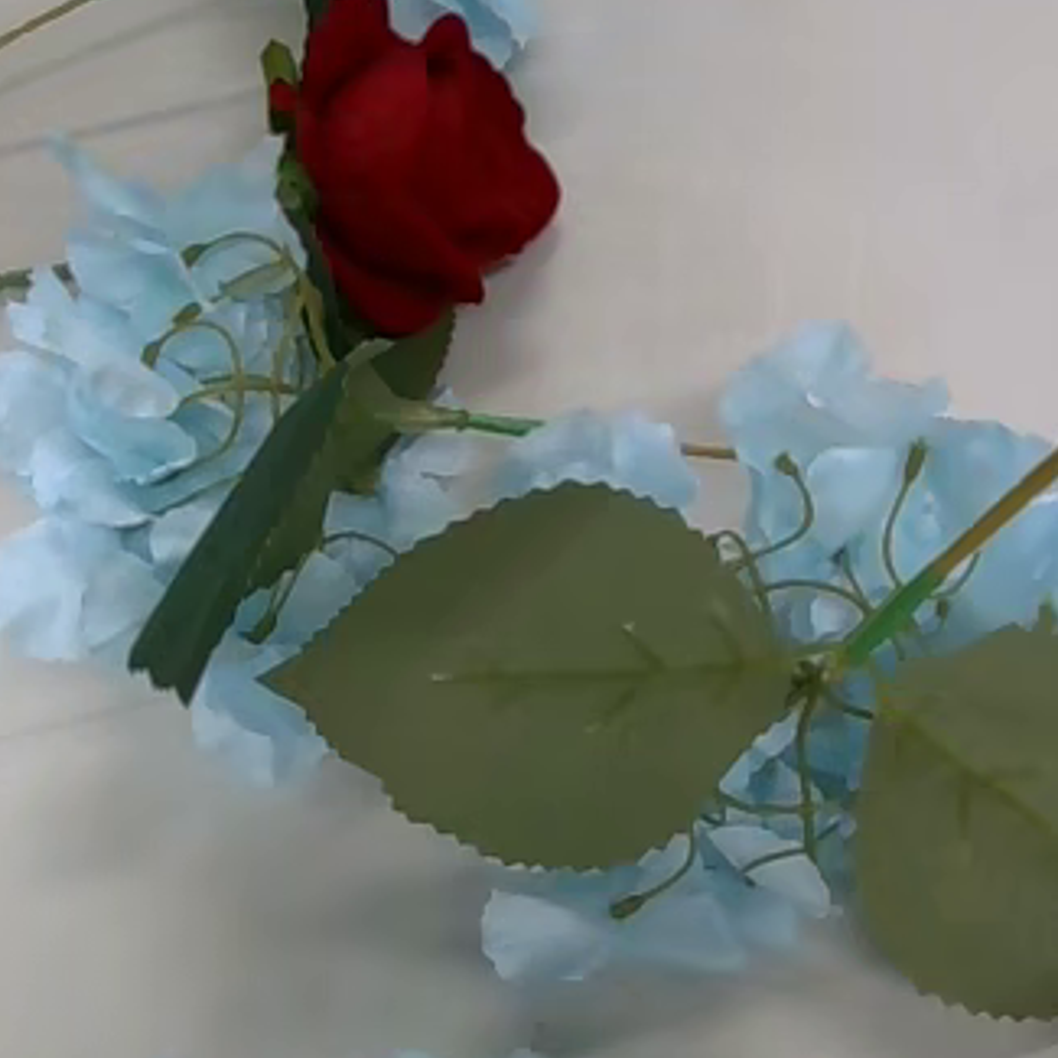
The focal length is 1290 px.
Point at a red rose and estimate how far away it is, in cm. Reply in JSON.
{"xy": [411, 180], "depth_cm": 35.1}
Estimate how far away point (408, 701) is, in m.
0.291
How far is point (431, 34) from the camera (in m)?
0.360
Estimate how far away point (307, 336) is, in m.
0.336
